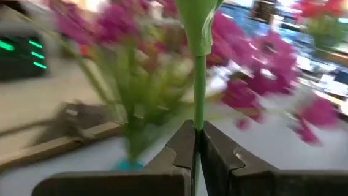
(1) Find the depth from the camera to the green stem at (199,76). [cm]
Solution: 9.1 cm.
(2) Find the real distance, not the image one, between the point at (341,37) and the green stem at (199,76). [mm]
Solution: 571 mm.
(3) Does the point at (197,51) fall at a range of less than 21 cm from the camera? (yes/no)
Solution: Yes.
